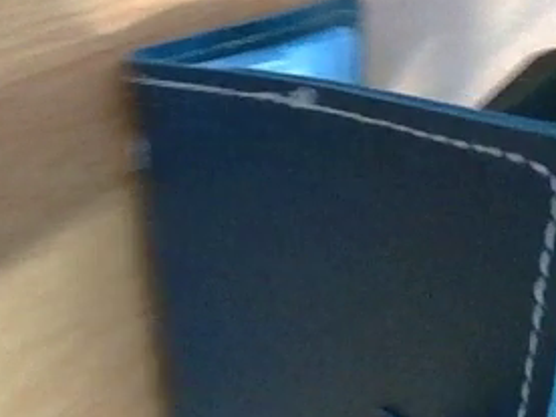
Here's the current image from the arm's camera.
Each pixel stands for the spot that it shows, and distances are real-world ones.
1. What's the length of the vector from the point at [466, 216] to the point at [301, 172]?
Around 0.026 meters.
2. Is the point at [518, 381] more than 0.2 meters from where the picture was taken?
No.
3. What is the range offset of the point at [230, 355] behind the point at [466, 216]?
Around 0.043 meters.
